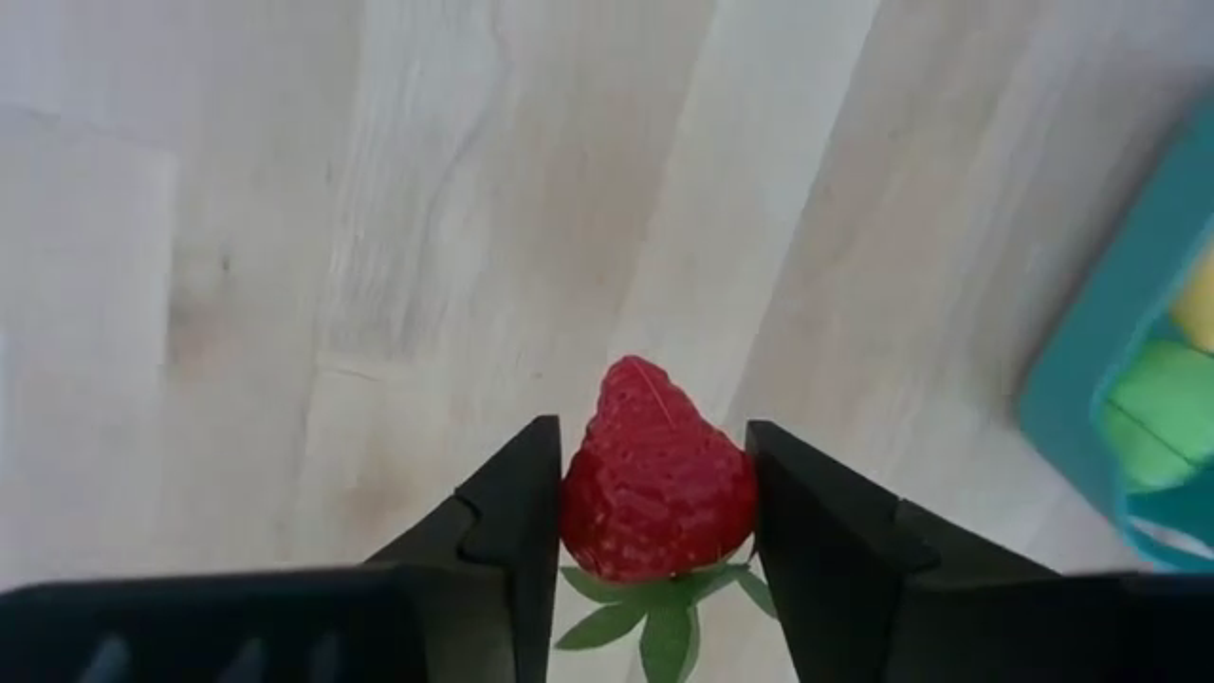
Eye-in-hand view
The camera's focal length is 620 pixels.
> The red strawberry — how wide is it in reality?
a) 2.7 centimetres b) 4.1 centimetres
a)
